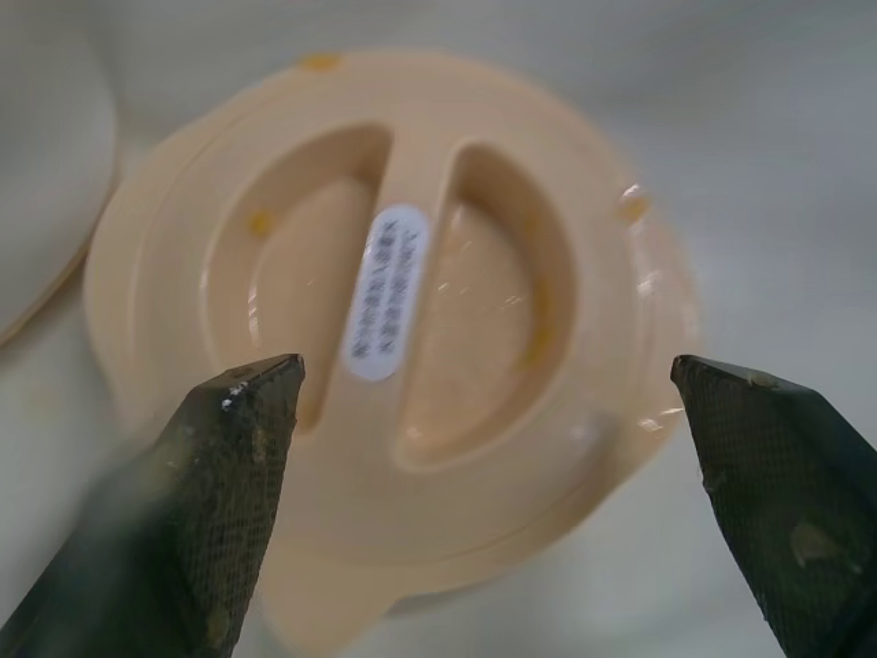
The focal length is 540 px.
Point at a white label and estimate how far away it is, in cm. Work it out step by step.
Position in the image: (385, 291)
Opposite edges: (367, 380), (408, 203)
Size in pixels = √((408 - 367)² + (380 - 203)²) = 182 px
Physical size ≈ 4.0 cm
Depth = focal length × physical size / size in pixels = 540 × 4.0 / 182 = 11.9 cm
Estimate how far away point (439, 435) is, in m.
0.117
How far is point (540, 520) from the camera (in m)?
0.109
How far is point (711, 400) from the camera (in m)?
0.087
